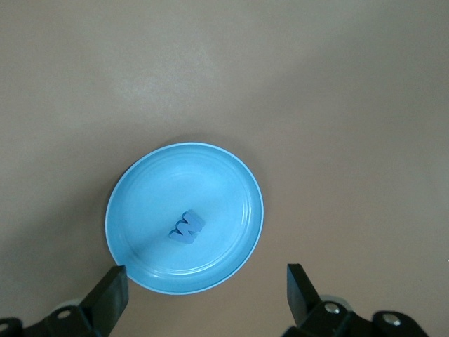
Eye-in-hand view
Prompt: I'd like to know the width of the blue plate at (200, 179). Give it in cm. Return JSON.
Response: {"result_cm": 20}

